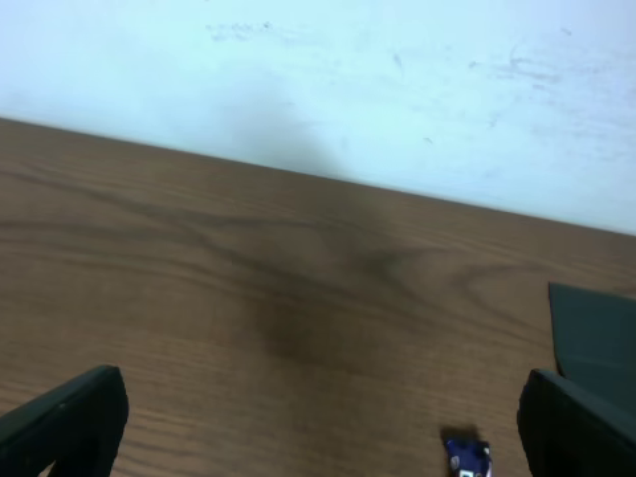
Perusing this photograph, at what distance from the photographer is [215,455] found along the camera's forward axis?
33.4cm

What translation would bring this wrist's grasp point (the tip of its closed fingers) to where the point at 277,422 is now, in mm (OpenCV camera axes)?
(-33, 116, 255)

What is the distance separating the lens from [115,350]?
0.372m

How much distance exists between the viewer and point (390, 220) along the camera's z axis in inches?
18.37

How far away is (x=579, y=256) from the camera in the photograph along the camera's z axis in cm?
45.9

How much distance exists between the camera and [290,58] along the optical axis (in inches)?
16.22

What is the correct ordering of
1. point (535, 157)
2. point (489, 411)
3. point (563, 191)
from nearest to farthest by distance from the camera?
1. point (489, 411)
2. point (535, 157)
3. point (563, 191)

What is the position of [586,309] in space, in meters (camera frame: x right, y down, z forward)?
(0.267, 0.071, 0.424)

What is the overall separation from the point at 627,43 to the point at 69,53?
525 millimetres

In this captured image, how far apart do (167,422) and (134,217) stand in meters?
0.208

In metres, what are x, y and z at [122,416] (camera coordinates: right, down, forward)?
(-0.044, 0.040, 0.096)

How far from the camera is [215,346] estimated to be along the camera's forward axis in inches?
14.96

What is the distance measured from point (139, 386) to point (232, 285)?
0.382 ft

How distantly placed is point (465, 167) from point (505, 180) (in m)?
0.050

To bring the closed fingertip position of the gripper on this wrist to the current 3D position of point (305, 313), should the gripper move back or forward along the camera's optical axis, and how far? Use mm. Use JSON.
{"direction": "forward", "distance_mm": 307}

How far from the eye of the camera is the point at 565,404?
7.8 cm

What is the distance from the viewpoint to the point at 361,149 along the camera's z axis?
0.487 meters

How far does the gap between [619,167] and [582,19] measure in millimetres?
182

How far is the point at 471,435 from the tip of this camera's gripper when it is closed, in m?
0.317

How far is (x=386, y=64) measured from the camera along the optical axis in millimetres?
400

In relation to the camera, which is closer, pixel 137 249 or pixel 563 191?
pixel 137 249

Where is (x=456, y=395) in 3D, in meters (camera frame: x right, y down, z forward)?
(0.120, 0.136, 0.371)

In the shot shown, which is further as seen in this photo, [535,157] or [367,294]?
[535,157]

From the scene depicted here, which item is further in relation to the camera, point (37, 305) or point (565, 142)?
point (565, 142)

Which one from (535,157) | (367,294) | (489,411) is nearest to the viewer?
(489,411)

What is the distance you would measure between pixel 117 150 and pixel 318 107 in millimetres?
237

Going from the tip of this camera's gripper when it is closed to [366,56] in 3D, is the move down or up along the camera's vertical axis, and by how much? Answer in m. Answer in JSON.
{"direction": "up", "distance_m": 0.202}
